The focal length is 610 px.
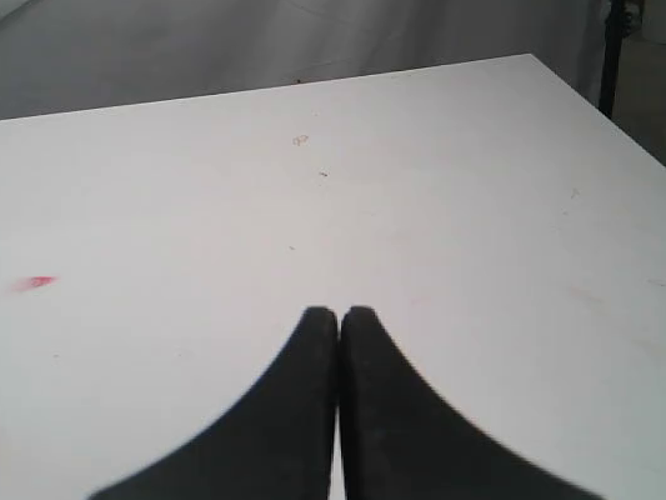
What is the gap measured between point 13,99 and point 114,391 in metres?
0.705

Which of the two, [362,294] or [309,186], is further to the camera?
[309,186]

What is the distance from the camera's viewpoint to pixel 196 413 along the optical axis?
0.331m

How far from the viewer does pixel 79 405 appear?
340 mm

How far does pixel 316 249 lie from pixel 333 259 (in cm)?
1.7

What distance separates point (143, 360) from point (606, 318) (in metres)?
0.270

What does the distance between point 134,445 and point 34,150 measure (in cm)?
37.6

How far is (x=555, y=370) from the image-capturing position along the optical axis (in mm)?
337

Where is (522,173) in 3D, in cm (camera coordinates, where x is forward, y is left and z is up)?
(49.2, -15.2, 6.2)

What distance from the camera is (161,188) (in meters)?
0.514

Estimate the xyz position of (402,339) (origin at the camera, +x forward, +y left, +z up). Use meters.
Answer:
(0.362, -0.041, -0.052)

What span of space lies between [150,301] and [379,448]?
1.167ft

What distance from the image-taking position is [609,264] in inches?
15.74

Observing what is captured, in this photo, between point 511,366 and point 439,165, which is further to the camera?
point 439,165

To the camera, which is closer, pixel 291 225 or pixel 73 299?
pixel 73 299

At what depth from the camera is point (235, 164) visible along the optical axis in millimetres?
536

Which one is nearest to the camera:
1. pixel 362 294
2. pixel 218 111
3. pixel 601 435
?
pixel 601 435

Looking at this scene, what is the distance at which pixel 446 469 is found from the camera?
0.213 feet

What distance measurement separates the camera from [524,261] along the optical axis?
0.408 meters

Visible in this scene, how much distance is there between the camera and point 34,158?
57.2 cm

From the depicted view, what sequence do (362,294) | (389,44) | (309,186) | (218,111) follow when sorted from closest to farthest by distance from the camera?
1. (362,294)
2. (309,186)
3. (218,111)
4. (389,44)

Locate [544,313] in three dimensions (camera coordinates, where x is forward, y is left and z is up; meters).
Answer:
(0.371, -0.125, -0.037)

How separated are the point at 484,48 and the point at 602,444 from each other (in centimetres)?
78.8
